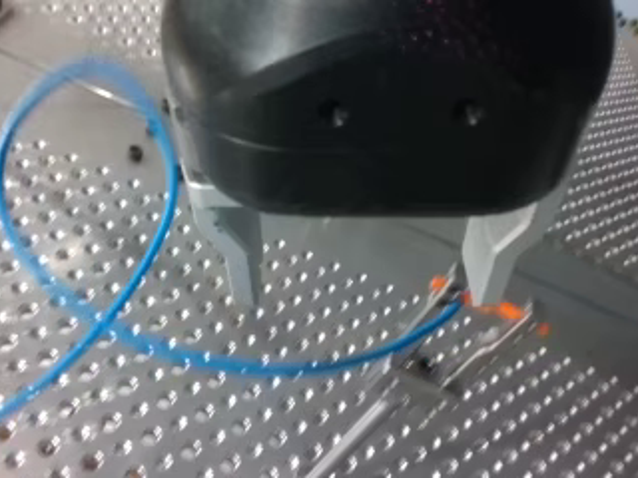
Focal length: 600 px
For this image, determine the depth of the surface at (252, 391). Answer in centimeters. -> Approximately 32.6 centimeters
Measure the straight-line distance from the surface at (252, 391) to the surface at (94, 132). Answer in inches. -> Approximately 8.0 inches
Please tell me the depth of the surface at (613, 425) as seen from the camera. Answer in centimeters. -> Approximately 40.6 centimeters
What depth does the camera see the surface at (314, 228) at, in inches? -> Approximately 16.6 inches
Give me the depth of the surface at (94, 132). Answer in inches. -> Approximately 15.8 inches
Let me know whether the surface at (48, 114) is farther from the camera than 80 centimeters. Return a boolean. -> False
